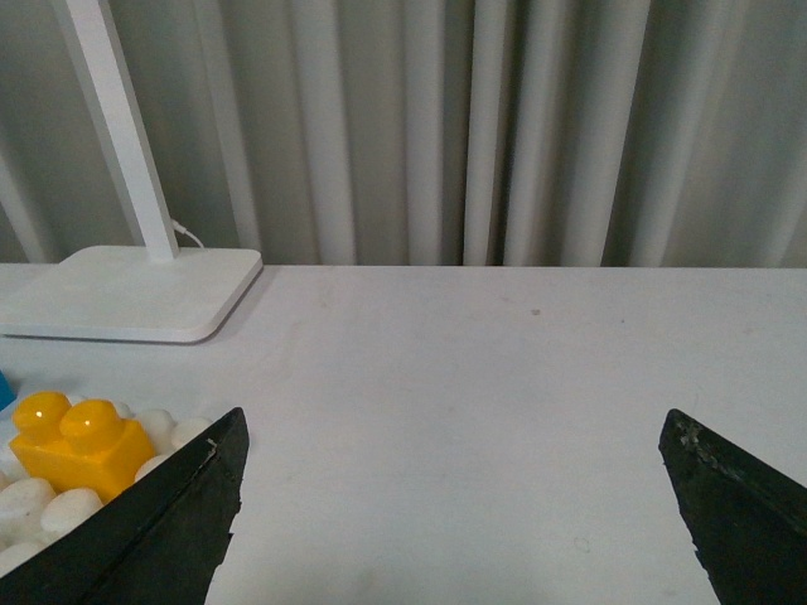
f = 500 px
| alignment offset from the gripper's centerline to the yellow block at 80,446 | left: 17 centimeters, down: 12 centimeters |
